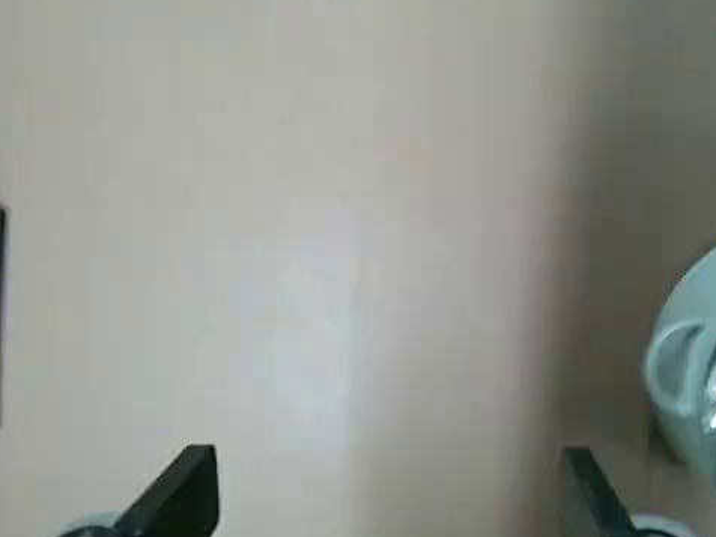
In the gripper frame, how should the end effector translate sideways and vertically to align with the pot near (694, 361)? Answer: right: 196 millimetres; down: 50 millimetres
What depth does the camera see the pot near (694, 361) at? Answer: 413 millimetres
